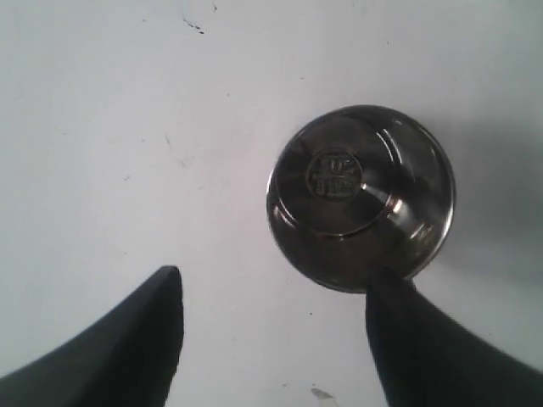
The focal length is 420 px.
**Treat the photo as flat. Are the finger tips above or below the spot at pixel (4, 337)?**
Above.

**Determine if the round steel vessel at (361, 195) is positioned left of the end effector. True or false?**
False.

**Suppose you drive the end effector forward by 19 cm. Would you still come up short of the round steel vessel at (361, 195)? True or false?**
False.

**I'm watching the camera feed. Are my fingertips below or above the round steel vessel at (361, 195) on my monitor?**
Below.

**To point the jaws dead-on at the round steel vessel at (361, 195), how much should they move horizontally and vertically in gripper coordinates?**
Right: 5.3 cm, down: 2.3 cm.

